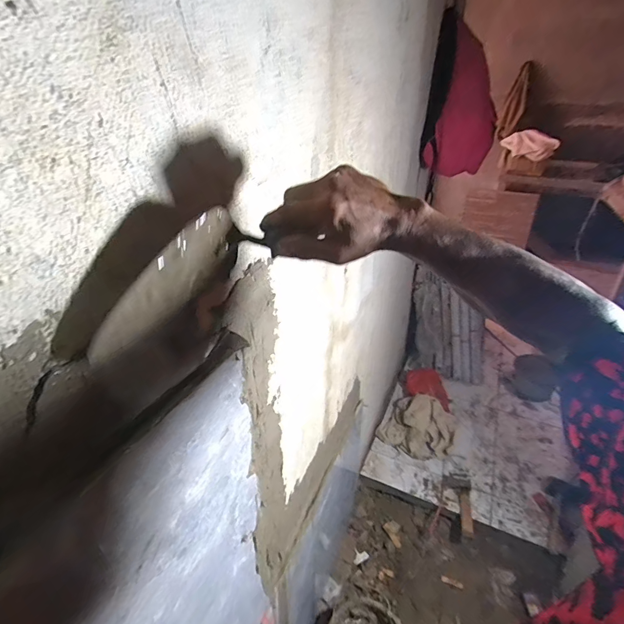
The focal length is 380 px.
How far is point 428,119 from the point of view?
4.290 ft

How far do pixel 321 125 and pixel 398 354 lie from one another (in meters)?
1.669

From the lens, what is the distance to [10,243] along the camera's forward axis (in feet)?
0.719

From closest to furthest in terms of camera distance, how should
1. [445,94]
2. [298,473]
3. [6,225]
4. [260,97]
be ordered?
[6,225] → [260,97] → [298,473] → [445,94]

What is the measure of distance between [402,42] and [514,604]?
171.1 centimetres

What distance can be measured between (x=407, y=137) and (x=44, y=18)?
3.634ft

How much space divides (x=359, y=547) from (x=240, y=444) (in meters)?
1.262

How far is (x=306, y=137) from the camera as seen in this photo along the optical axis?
1.754 feet

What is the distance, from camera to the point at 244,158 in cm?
41.0

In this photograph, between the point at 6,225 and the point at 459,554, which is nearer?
the point at 6,225

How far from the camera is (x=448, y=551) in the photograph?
4.650ft

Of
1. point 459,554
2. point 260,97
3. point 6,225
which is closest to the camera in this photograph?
point 6,225

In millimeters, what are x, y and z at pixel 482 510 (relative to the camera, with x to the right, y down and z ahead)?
(659, 765, 1456)

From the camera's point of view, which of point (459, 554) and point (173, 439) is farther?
point (459, 554)

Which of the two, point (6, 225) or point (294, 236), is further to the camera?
point (294, 236)

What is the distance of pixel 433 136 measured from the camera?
1.306 metres

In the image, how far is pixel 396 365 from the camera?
210.1 cm

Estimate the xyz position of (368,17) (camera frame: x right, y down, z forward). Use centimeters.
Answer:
(9.9, -51.6, 65.5)

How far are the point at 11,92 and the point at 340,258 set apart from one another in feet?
0.798

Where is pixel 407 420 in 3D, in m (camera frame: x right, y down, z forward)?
(0.436, 0.492, 1.719)

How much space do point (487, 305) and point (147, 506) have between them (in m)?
0.369

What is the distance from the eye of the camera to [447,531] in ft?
4.828

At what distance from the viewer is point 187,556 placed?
1.378ft
